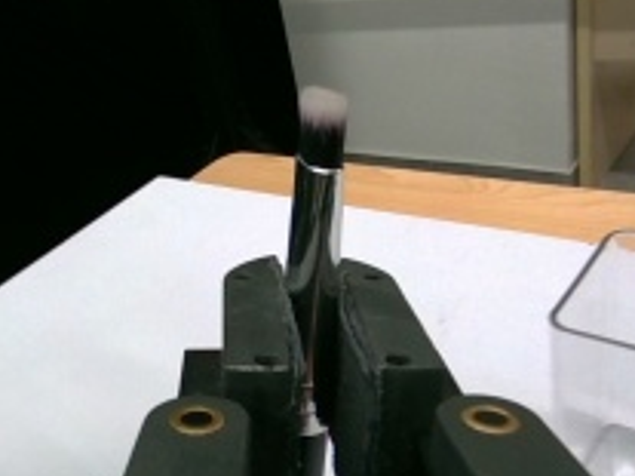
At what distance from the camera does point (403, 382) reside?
0.256 feet

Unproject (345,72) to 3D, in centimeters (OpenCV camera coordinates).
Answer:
(6.4, -42.1, 174.4)

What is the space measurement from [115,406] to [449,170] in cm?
144.5

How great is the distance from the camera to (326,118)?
88 millimetres

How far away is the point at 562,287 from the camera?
1.278 ft

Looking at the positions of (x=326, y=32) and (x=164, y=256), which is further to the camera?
(x=326, y=32)

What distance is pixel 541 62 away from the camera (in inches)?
57.61

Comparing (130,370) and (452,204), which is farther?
(452,204)

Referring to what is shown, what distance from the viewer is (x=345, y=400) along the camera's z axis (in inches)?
3.49

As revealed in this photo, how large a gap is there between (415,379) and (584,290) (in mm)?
176

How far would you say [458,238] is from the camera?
0.45 m

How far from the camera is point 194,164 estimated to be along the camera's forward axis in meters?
1.71

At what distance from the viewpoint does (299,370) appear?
0.08 metres

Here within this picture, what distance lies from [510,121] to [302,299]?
155.8 cm

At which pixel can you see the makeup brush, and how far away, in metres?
(317, 213), 0.092 metres

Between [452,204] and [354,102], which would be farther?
[354,102]

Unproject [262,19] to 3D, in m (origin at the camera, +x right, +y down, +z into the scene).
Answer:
(-0.124, -0.473, 1.471)

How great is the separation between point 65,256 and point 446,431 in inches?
20.97
